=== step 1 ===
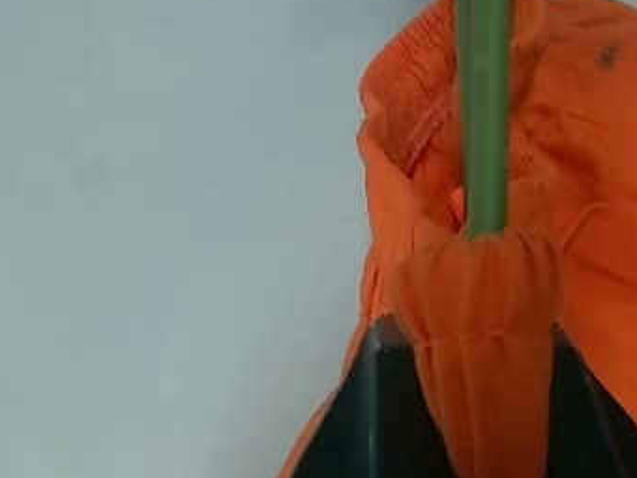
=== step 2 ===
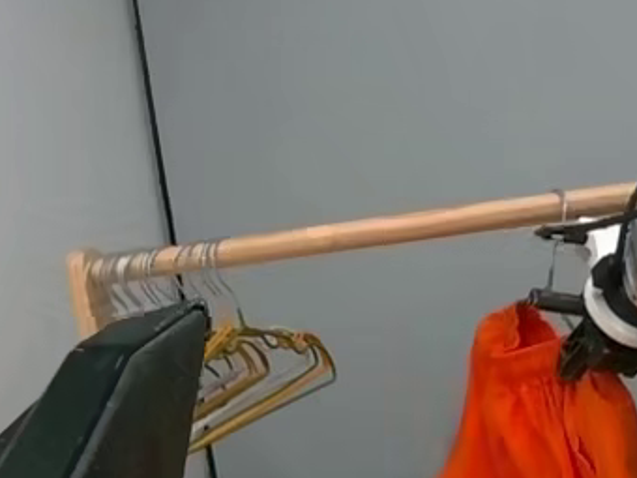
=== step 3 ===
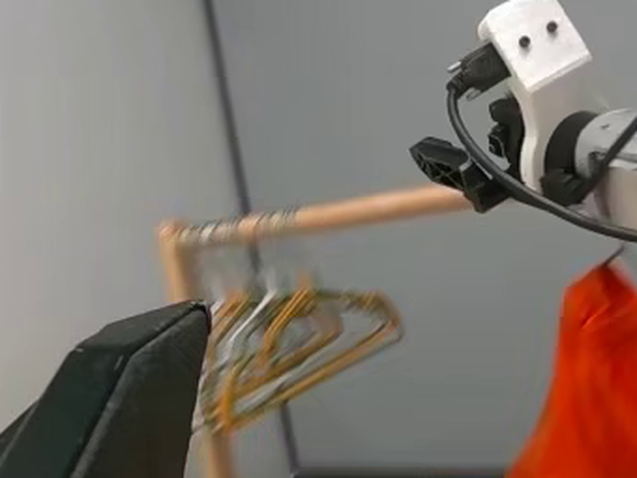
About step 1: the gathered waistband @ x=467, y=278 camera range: 2.4 inches.
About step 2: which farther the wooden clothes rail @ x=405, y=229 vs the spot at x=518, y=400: The wooden clothes rail @ x=405, y=229.
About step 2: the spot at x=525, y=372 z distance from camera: 22.4 inches.
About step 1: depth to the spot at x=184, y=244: 11.9 inches.
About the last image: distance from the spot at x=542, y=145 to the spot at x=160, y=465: 13.0 inches.
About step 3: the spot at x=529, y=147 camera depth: 15.0 inches.
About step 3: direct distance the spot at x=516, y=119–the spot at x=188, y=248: 17.6 inches.
